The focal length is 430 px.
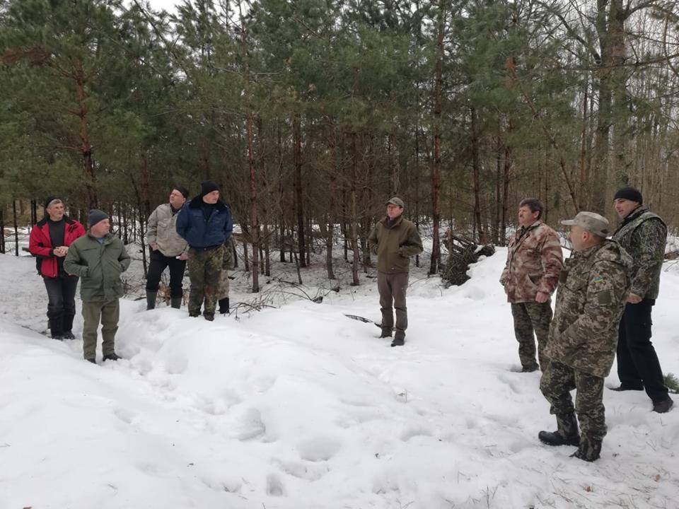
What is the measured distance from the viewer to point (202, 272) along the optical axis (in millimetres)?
5988

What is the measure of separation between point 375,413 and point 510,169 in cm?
1492

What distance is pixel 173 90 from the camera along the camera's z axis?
492 inches

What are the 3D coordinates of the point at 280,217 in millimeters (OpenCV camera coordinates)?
(-2428, -1526, 17594)

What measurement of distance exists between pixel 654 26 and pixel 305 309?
5846 millimetres

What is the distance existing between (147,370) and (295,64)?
10.4 meters

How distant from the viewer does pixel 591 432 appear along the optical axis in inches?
127

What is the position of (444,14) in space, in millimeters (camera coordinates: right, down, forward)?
(2943, -6727, 11992)

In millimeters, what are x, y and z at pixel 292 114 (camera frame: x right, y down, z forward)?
(-1392, -4154, 12664)

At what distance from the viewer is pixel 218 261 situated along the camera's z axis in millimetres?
6004

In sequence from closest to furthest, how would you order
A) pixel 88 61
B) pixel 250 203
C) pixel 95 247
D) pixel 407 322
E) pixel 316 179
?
pixel 95 247 → pixel 407 322 → pixel 88 61 → pixel 250 203 → pixel 316 179

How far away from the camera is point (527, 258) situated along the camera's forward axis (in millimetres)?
4504

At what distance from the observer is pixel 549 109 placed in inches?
279

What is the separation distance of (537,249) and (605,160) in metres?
9.74

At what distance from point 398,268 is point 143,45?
10.9 m

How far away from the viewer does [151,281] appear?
6629 mm

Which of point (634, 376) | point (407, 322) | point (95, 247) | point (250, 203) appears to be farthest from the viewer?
point (250, 203)

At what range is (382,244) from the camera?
5977mm

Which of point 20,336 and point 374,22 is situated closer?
point 20,336

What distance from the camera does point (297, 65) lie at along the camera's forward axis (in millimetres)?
12500

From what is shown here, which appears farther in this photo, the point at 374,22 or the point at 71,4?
the point at 374,22

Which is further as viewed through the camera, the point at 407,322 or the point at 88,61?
the point at 88,61

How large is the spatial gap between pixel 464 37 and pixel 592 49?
7345 mm
